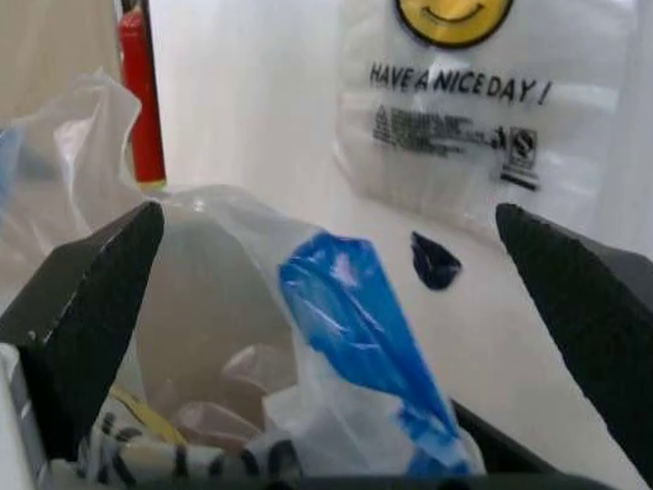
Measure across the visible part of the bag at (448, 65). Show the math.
Actual size ~ 29.2 cm
Endpoints: (342, 62), (622, 71)
Apparent size = sqrt((622 - 342)**2 + (71 - 62)**2) = 280 px
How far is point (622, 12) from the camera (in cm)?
30.2
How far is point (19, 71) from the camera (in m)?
1.769
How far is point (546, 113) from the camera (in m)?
0.352
